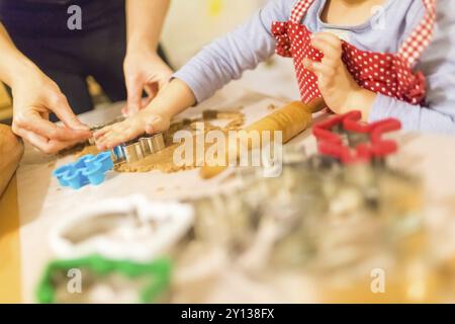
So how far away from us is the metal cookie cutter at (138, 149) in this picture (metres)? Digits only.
0.872
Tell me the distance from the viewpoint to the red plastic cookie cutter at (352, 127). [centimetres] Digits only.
73.8
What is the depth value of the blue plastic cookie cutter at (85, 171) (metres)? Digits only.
0.822
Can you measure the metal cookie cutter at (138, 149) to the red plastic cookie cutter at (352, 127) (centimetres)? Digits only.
27.0
